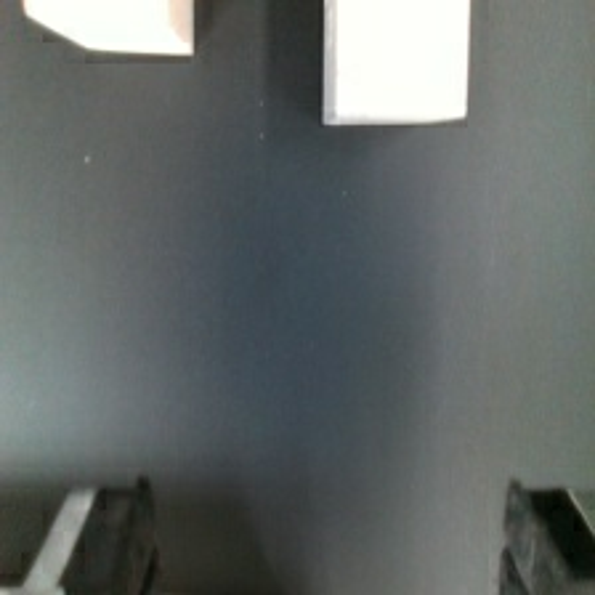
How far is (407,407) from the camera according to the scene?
13.7 cm

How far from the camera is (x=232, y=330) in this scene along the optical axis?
0.131 m

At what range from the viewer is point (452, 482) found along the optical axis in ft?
0.461

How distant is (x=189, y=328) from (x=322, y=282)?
0.042 meters

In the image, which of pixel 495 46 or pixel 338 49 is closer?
pixel 338 49

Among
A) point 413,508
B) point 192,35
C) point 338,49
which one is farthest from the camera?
point 413,508

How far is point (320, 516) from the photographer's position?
0.457 ft

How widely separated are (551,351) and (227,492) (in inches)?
4.29

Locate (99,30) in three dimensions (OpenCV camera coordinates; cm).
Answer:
(-4.9, -3.6, 10.3)

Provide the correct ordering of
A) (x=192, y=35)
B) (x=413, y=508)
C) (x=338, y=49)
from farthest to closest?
(x=413, y=508) → (x=192, y=35) → (x=338, y=49)

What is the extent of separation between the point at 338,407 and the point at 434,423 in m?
0.032

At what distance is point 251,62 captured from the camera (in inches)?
4.88

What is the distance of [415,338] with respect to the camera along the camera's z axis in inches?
5.32

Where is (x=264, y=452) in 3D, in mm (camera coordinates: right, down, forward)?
(-12, 29, 136)

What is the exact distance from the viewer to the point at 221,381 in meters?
0.133

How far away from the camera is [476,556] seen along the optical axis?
5.65 inches

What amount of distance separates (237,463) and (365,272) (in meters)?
0.054

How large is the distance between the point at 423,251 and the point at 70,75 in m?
0.109

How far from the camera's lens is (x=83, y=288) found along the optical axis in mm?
128

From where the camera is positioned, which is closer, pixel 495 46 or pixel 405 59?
pixel 405 59

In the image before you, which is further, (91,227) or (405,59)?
(91,227)

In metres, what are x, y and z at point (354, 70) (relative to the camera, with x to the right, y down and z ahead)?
(0.012, -0.029, 0.098)
